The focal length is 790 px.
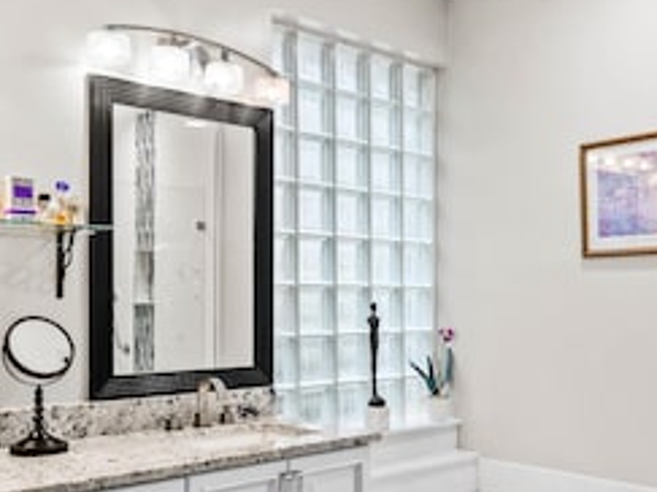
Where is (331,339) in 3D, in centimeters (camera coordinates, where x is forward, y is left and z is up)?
(332, -1, -40)

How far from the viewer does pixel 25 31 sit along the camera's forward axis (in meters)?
2.43

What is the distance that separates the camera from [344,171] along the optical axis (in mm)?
3461

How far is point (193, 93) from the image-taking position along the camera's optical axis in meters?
2.80

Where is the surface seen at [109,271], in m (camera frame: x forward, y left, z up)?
(2.51, 0.69, -0.09)

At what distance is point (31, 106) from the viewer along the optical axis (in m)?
2.42

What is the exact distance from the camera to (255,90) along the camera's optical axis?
296 cm

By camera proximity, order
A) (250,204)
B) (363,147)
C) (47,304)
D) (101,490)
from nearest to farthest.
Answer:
(101,490)
(47,304)
(250,204)
(363,147)

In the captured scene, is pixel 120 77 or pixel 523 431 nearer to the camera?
pixel 120 77

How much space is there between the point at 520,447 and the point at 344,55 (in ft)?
6.00

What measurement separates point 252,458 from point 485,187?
1.84 metres

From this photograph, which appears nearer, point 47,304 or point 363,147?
point 47,304

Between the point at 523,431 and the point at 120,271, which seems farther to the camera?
the point at 523,431

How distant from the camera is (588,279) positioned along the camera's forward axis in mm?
3119

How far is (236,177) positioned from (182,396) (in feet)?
2.68

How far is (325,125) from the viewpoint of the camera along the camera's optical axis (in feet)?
11.2

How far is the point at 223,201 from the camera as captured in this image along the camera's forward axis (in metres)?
2.86

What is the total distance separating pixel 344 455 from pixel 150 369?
0.71 metres

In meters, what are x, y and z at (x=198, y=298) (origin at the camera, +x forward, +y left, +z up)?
(2.75, 0.45, -0.19)

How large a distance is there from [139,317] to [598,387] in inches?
69.6

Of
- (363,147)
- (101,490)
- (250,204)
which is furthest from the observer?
(363,147)

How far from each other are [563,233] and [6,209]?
6.82 ft

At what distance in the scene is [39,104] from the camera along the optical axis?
243 cm
